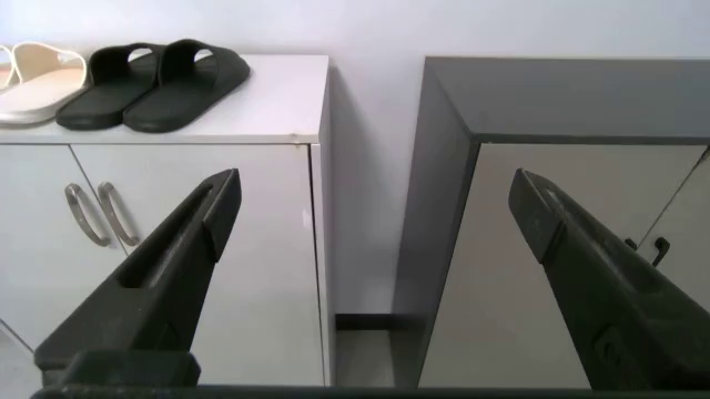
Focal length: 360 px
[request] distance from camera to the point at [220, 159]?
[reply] 0.44m.
